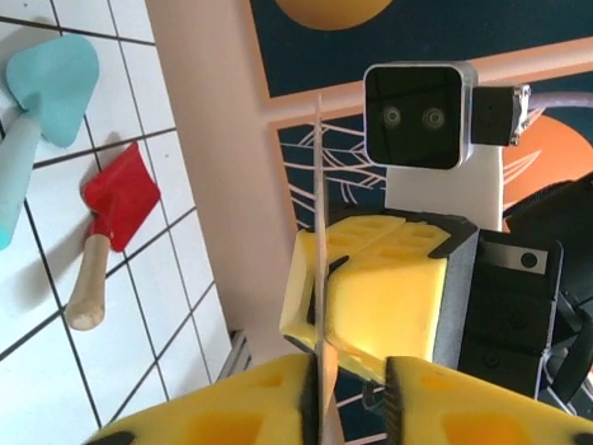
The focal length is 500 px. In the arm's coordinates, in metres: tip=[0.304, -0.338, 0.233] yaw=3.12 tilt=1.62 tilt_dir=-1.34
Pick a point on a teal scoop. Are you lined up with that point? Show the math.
Teal scoop: at (19, 141)
Where the gripper would land if lowered vertically: left of the picture
Offset right in the picture ~ -0.065 m (as if seen from straight overhead; perspective puts the point's pixel right of the landing spot)
Offset up in the picture ~ 0.226 m
Picture right, in the arm's axes = (cos(yaw), sin(yaw)) = (cos(3.12), sin(3.12)) = (-1.000, 0.022)
Picture up, in the arm's axes = (-sin(yaw), cos(yaw)) = (-0.022, -1.000)
Move = offset right * picture right + offset up * picture up = -0.065 * (-1.000, 0.022) + 0.226 * (-0.022, -1.000) = (0.060, -0.227) m
Goal = tip + move = (0.304, -0.338) + (0.060, -0.227) = (0.364, -0.565) m
Length of the move = sqrt(0.060**2 + (-0.227)**2) = 0.235 m
Lined up (within 0.02 m)? 0.235 >= 0.02, so no
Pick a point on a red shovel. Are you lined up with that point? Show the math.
Red shovel: at (114, 211)
Where the gripper would land if lowered vertically: left of the picture
Offset right in the picture ~ 0.004 m
Offset up in the picture ~ 0.323 m
Picture right, in the arm's axes = (cos(yaw), sin(yaw)) = (cos(3.12), sin(3.12)) = (-1.000, 0.022)
Picture up, in the arm's axes = (-sin(yaw), cos(yaw)) = (-0.022, -1.000)
Move = offset right * picture right + offset up * picture up = 0.004 * (-1.000, 0.022) + 0.323 * (-0.022, -1.000) = (-0.011, -0.323) m
Goal = tip + move = (0.304, -0.338) + (-0.011, -0.323) = (0.293, -0.661) m
Length of the move = sqrt((-0.011)**2 + (-0.323)**2) = 0.323 m
Lined up (within 0.02 m)? 0.323 >= 0.02, so no
